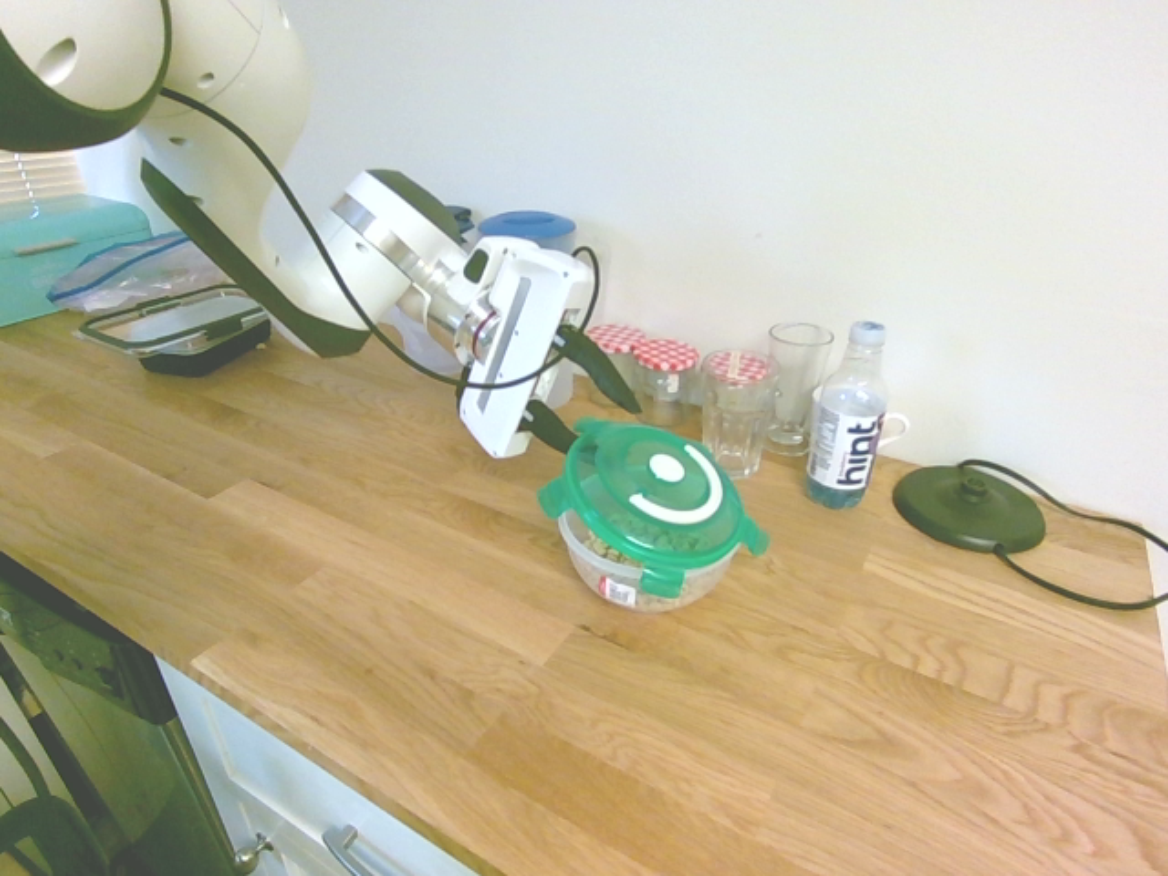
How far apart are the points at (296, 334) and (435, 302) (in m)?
0.127
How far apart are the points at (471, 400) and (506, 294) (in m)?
0.113
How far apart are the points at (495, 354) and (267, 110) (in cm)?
28.4
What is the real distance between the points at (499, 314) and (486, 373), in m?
0.059
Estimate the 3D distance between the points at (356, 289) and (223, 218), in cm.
14.7
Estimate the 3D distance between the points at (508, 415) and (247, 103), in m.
0.325
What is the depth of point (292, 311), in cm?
56.5
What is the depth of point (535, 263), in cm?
59.5
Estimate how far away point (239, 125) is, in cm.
40.7
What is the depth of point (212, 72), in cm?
37.2
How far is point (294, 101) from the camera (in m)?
0.430
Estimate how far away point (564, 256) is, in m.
0.598
